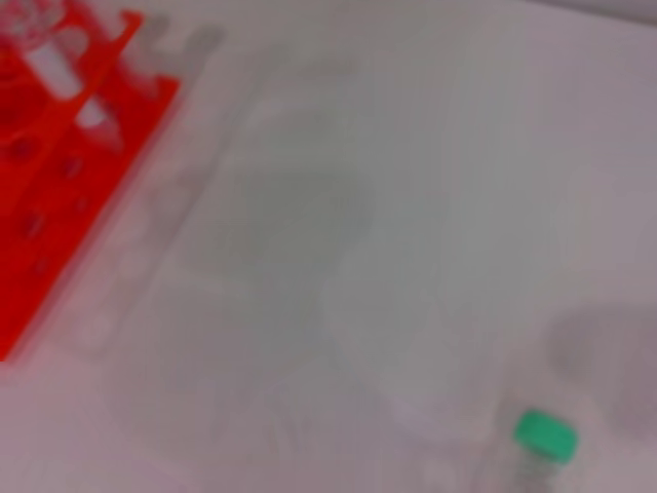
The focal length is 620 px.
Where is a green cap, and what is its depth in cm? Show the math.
Pixel: (544, 433)
Opposite edges: (539, 453), (556, 417)
Apparent size = sqrt((556 - 539)**2 + (453 - 417)**2) = 40 px
True size ~ 1.5 cm
Depth = focal length * true size / apparent size = 620 * 1.5 / 40 = 23.2 cm
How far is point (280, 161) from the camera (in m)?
0.323
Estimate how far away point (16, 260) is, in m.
0.297
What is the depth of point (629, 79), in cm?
31.8
